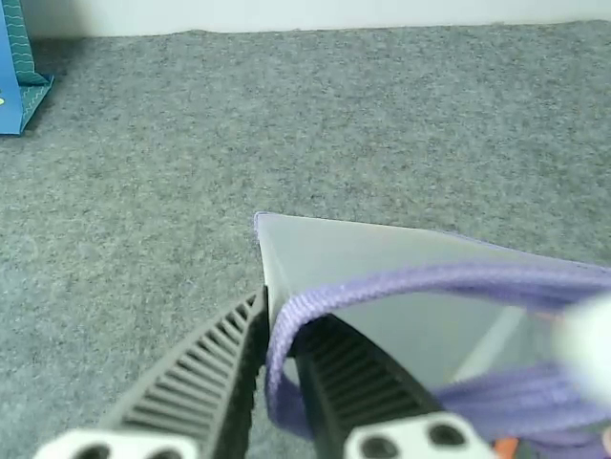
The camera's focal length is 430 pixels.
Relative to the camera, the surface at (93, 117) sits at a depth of 38.3 centimetres.
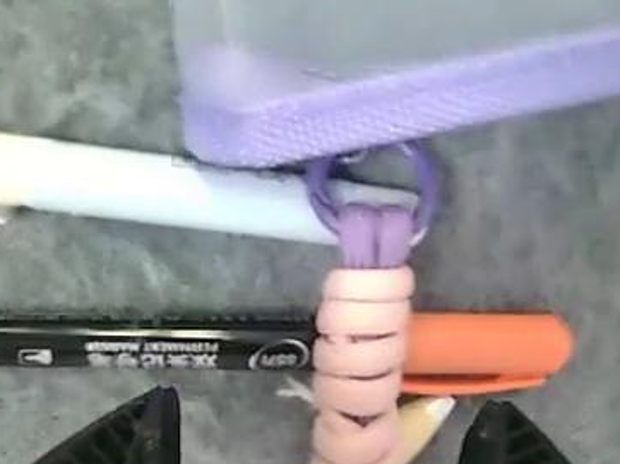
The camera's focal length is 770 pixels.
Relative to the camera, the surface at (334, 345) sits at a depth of 14.0 centimetres.
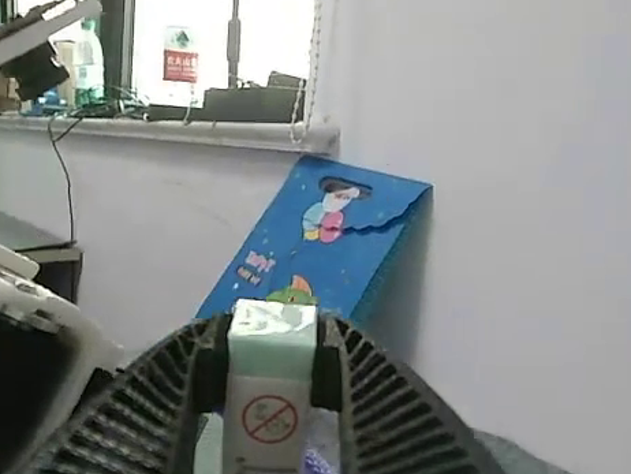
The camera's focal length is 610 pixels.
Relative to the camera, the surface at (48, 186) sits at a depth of 134.5 centimetres.
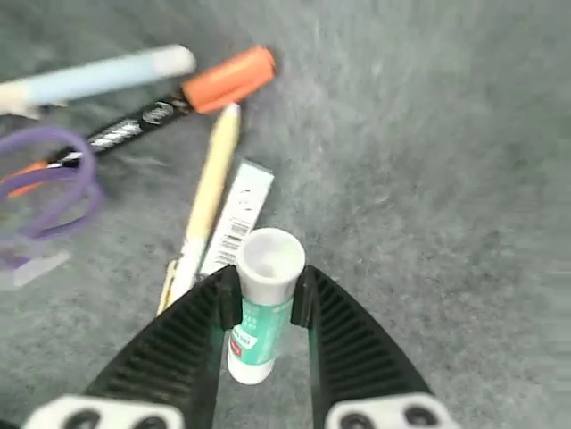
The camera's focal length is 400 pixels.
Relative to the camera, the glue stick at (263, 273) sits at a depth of 12.6 centimetres.
